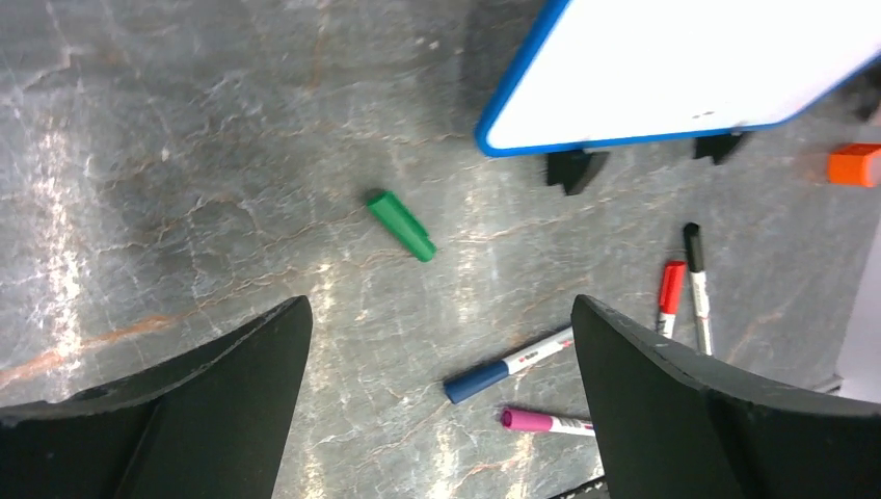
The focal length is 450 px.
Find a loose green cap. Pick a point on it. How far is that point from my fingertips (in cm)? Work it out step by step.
Where the fingertips would meet: at (441, 307), depth ≈ 14.9 cm
Loose green cap: at (401, 224), depth ≈ 20.8 cm
Forward = object depth - fingertip depth = 20.8 - 14.9 = 5.9 cm
Right of the fingertips ≈ -1.9 cm
Down from the fingertips ≈ -3.1 cm
Distance = √(forward² + right² + down²) = √(5.9² + (-1.9)² + (-3.1)²) = 6.9 cm
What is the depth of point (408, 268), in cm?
22.7
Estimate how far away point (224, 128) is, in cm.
17.0
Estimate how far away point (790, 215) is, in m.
0.448
